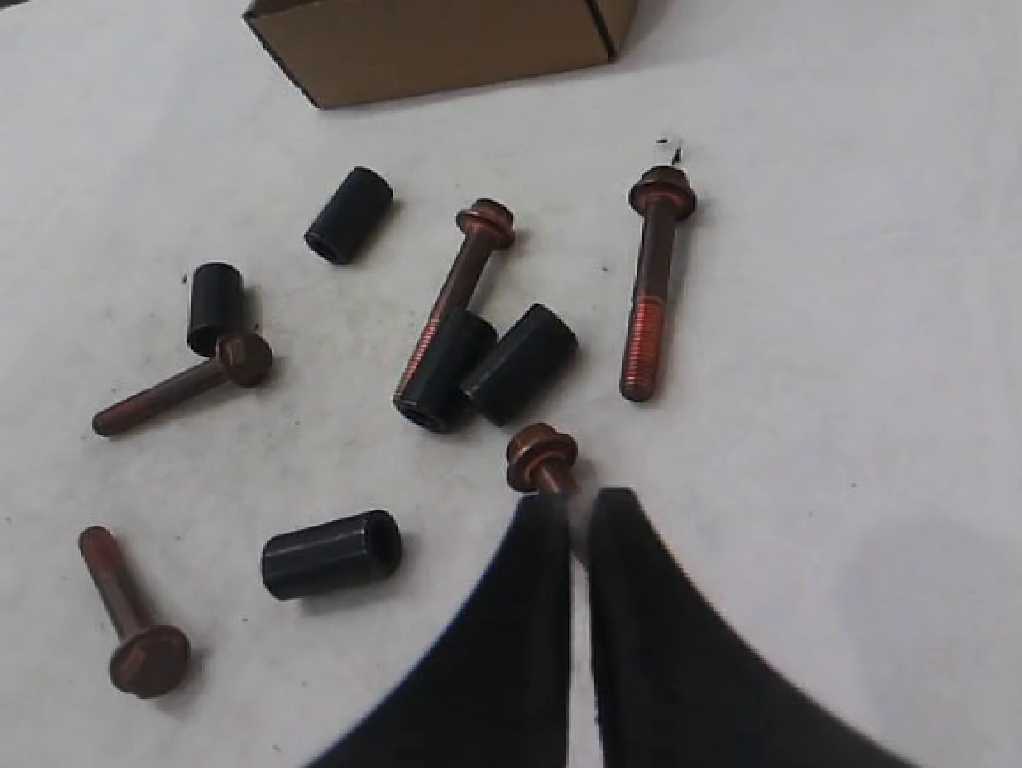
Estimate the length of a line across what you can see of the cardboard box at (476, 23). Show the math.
True span ≈ 15.3 cm
Edge pixels: (248, 23), (630, 23)
Apparent span = 630 - 248 = 382 px
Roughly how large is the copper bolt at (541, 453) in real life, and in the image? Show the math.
True span ≈ 1.7 cm
Edge pixels: (541, 423), (541, 491)
Apparent span = 491 - 423 = 68 px
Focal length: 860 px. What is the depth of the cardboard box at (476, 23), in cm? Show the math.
Distance = focal length · true span / apparent span = 860 · 15.3 / 382 = 34.4 cm
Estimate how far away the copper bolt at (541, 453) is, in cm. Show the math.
Distance = focal length · true span / apparent span = 860 · 1.7 / 68 = 21.5 cm
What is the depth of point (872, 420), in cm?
20.8
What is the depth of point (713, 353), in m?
0.237
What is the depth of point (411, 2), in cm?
32.0
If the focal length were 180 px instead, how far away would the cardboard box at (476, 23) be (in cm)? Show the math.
Distance = focal length · true span / apparent span = 180 · 15.3 / 382 = 7.2 cm
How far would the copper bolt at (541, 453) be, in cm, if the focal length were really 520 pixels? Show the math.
Distance = focal length · true span / apparent span = 520 · 1.7 / 68 = 13.0 cm
